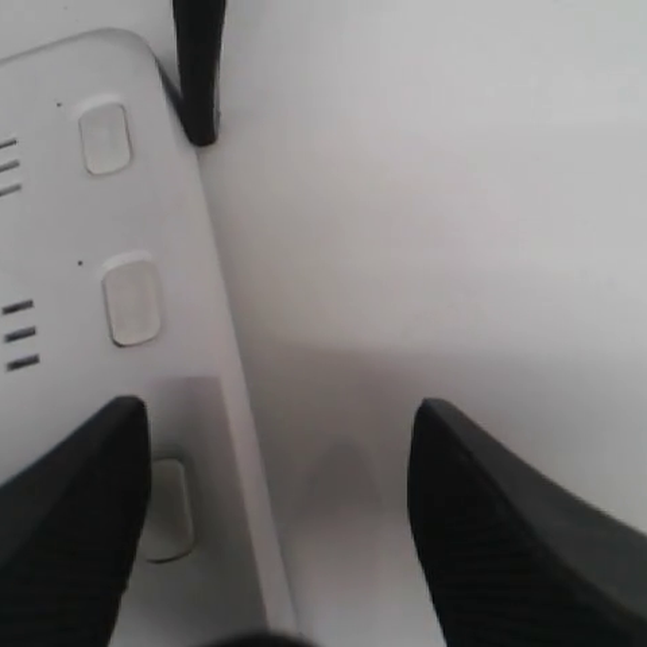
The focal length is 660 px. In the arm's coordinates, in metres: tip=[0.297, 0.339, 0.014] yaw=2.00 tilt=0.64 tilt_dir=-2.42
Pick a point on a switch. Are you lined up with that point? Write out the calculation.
Switch: pixel (169, 506)
Spot straight below the gripper: (302, 479)
Offset right in the picture ≈ -0.021 m
Offset up in the picture ≈ -0.005 m
Picture right, in the arm's axes = (cos(yaw), sin(yaw)) = (cos(2.00), sin(2.00)) = (-0.416, 0.909)
Picture up, in the arm's axes = (-sin(yaw), cos(yaw)) = (-0.909, -0.416)
Move = offset right · picture right + offset up · picture up = -0.021 · (-0.416, 0.909) + (-0.005) · (-0.909, -0.416) = (0.013, -0.017) m
New position = tip + move = (0.297, 0.339) + (0.013, -0.017) = (0.310, 0.322) m
Length of the move = √(0.013² + (-0.017)²) = 0.021 m
Lined up (within 0.02 m)? 0.021 ≥ 0.02, so no
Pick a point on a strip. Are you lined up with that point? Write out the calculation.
Strip: pixel (45, 256)
Spot straight below the gripper: (302, 479)
Offset right in the picture ≈ -0.054 m
Offset up in the picture ≈ 0.046 m
Picture right, in the arm's axes = (cos(yaw), sin(yaw)) = (cos(2.00), sin(2.00)) = (-0.416, 0.909)
Picture up, in the arm's axes = (-sin(yaw), cos(yaw)) = (-0.909, -0.416)
Move = offset right · picture right + offset up · picture up = -0.054 · (-0.416, 0.909) + 0.046 · (-0.909, -0.416) = (-0.019, -0.068) m
New position = tip + move = (0.297, 0.339) + (-0.019, -0.068) = (0.278, 0.271) m
Length of the move = √((-0.019)² + (-0.068)²) = 0.071 m
Lined up (within 0.02 m)? 0.071 ≥ 0.02, so no
